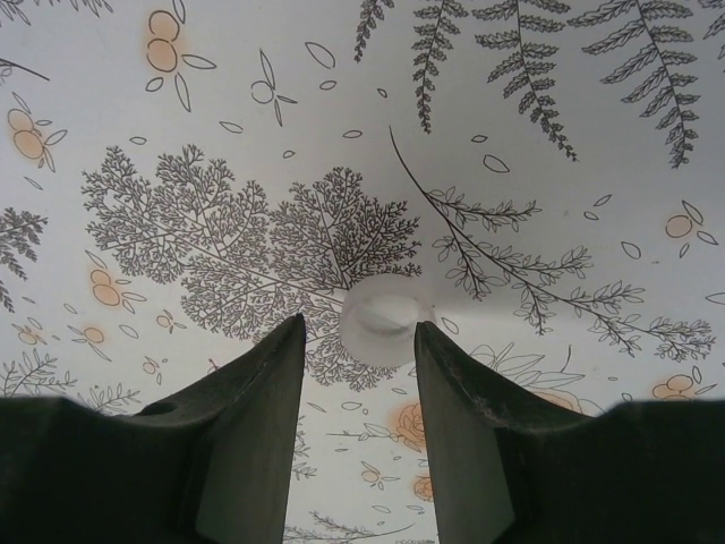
What's the depth to the spot at pixel (395,499)? Use centimetres. Reply in plain English. Maybe 21.0 cm.
Could you estimate how far the small whitish bottle cap at pixel (385,317) is from the camera? Use centimetres. Reply in plain English. Roughly 15.8 cm from the viewpoint.
how much farther is the spot at pixel (16,151) compared to the spot at pixel (486,127)
Use centimetres. Reply in plain English. 2.4 cm, approximately.
Can you tell how far the spot at pixel (617,222) is from the camera? Use centimetres. Reply in plain English. It's 13.5 cm away.
The spot at pixel (446,185) closer than 8 cm to the lens? nope
Depth of the spot at pixel (630,255) from the viewer? Use centimetres. Reply in plain English. I'd estimate 14.0 cm.
